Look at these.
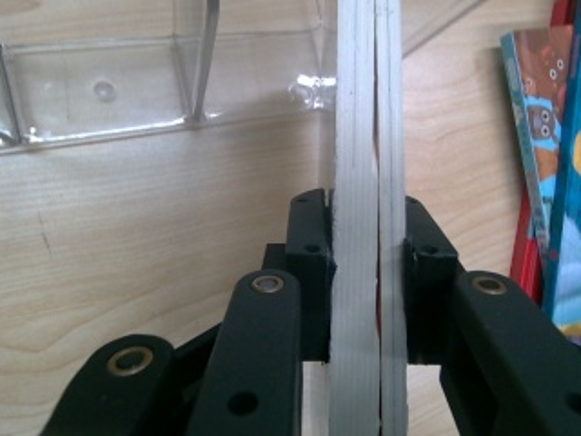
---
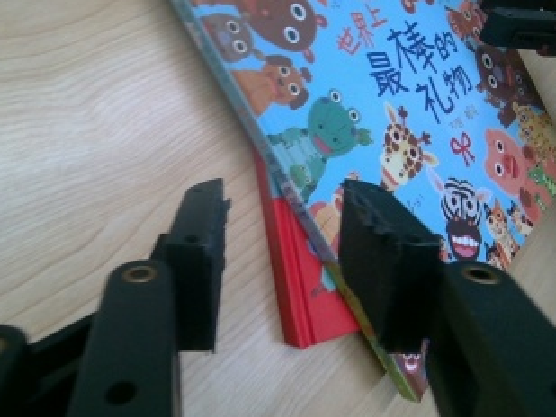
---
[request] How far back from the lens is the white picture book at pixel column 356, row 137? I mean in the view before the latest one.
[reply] 3.4 inches or so.
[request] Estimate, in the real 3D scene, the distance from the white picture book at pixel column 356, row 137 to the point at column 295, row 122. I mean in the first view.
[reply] I get 5.6 inches.
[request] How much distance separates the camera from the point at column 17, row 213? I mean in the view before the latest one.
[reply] It's roughly 7.5 inches from the lens.
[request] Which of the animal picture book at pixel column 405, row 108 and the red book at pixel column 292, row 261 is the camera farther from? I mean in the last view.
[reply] The animal picture book is further.
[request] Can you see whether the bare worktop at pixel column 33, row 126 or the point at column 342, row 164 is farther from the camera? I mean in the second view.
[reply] It's the point at column 342, row 164.
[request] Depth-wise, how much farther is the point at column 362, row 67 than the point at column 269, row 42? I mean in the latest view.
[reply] Around 1.4 inches deeper.
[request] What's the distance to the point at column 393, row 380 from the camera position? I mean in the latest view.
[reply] The depth is 7.9 inches.
